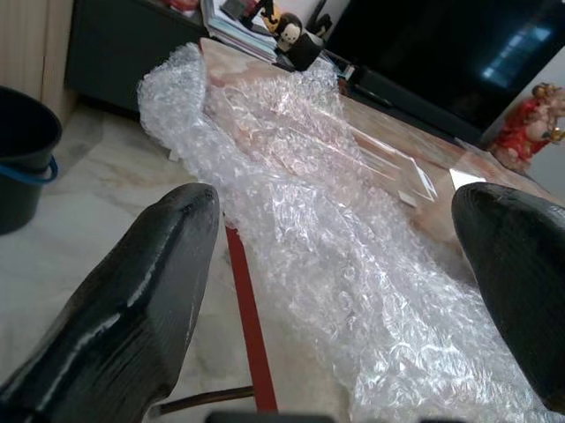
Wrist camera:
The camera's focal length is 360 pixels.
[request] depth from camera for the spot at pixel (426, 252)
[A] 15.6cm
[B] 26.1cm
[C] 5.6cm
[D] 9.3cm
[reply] B
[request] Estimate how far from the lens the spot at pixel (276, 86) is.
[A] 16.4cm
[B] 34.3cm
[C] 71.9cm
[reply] B
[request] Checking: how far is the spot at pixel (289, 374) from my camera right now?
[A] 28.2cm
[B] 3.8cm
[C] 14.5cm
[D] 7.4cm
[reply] C
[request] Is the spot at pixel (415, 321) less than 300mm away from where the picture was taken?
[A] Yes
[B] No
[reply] A
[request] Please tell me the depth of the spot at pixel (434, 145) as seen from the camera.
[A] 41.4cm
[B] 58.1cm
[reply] B
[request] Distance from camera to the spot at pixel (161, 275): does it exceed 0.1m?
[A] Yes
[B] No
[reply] B
